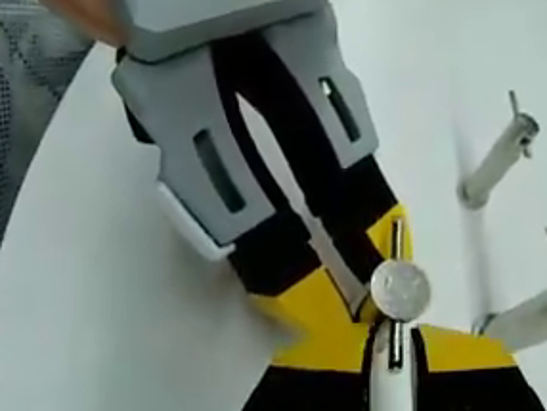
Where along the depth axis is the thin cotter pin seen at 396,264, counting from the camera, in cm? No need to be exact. 12 cm.
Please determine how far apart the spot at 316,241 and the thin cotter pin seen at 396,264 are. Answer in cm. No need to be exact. 8 cm.
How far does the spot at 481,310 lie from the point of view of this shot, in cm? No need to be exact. 17 cm.
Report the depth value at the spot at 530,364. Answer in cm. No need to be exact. 16 cm.
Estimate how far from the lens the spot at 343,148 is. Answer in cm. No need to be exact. 14 cm.
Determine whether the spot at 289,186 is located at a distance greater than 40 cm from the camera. Nope.
